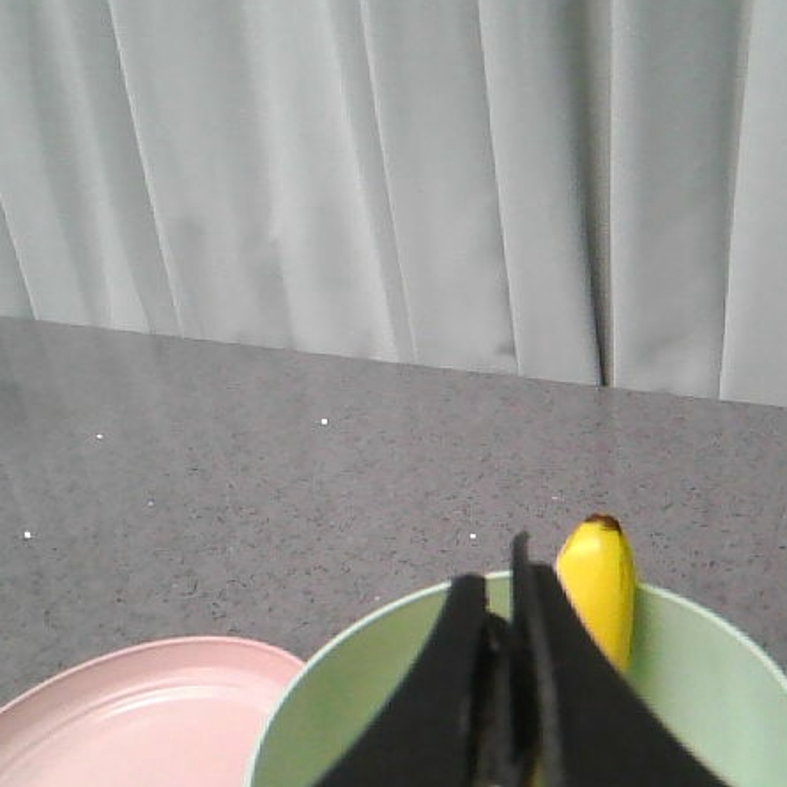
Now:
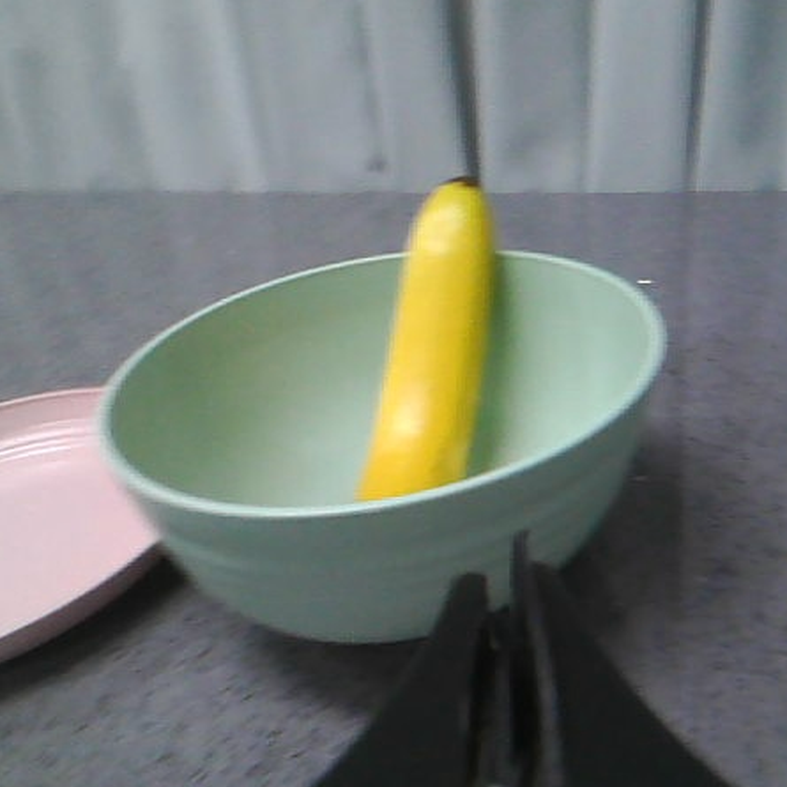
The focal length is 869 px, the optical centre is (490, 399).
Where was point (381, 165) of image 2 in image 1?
[509, 350]
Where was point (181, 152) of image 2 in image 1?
[320, 320]
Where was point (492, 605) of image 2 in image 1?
on the gripper
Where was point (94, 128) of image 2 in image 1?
[242, 291]
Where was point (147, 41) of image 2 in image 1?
[299, 221]
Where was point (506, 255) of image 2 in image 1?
[647, 590]
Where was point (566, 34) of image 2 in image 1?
[708, 248]
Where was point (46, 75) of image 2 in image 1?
[204, 241]
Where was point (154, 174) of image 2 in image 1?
[293, 336]
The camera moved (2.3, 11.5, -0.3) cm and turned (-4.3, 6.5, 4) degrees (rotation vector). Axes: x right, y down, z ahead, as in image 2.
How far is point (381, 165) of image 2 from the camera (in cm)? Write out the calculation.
Same point in image 1: (509, 350)
Lens distortion: small
Corrected for the turn = (509, 350) rotated by (4.3, -6.5, -4) degrees = (404, 286)
Shift in y = 286 − 165 = 121 px
Pixels from centre = 286 − 399 = -113 px
Depth = (focal length × move down − pixels from centre × move ahead) ÷ shift = (869 × 11.5 − (-113) × (-0.3)) ÷ 121 = (9993.5 − 33.9) ÷ 121 = 9959.6 ÷ 121 = 82.3 cm
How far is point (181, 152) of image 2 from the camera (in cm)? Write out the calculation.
Same point in image 1: (320, 320)
Lens distortion: small
Corrected for the turn = (320, 320) rotated by (4.3, -6.5, -4) degrees = (205, 266)
Shift in y = 266 − 152 = 114 px
Pixels from centre = 266 − 399 = -133 px
Depth = (focal length × move down − pixels from centre × move ahead) ÷ shift = (869 × 11.5 − (-133) × (-0.3)) ÷ 114 = (9993.5 − 39.9) ÷ 114 = 9953.6 ÷ 114 = 87.3 cm
